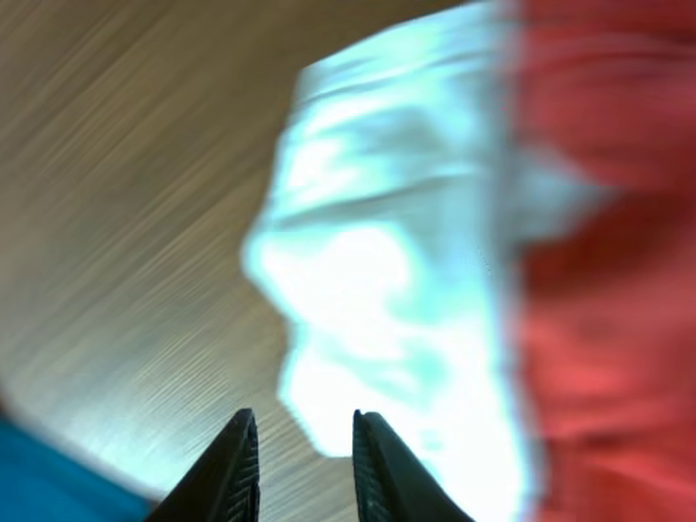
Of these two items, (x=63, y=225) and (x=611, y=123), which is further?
(x=63, y=225)

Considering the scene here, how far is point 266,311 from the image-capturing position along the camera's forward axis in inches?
9.86

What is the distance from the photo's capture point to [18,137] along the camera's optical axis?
0.967 ft

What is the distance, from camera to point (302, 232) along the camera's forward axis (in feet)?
0.77

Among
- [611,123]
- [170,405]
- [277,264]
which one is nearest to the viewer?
[611,123]

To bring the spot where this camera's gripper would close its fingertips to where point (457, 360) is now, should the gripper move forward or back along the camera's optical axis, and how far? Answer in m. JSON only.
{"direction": "forward", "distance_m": 0.123}

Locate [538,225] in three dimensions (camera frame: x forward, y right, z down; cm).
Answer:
(20.9, 8.2, -1.5)

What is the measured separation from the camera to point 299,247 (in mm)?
234

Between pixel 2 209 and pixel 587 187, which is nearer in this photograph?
pixel 587 187

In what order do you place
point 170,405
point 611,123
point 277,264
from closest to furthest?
1. point 611,123
2. point 277,264
3. point 170,405

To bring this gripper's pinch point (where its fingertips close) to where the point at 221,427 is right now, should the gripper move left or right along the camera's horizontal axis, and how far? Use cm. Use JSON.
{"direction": "left", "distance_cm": 6.3}

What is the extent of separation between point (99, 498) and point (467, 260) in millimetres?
249

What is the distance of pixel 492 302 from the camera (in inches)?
8.36

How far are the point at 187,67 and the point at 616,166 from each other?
9.03 inches

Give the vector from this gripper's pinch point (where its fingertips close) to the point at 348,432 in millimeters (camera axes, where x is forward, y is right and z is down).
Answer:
(139, 7, 50)

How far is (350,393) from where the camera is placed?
0.23m

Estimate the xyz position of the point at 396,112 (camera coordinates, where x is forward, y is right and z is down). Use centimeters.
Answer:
(23.0, 2.3, -7.2)

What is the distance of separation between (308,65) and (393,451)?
0.744ft

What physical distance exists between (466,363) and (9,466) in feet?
0.94

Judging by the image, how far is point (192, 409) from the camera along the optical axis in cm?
25.7

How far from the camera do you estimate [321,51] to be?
9.94 inches

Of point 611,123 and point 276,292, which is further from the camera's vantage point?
point 276,292

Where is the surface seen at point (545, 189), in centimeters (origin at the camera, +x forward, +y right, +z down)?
(21.0, 8.5, -3.1)

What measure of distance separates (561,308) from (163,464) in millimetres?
223

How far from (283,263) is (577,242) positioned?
0.440 feet

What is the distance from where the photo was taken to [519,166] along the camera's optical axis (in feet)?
0.70

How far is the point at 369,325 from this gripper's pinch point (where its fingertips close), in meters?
0.13
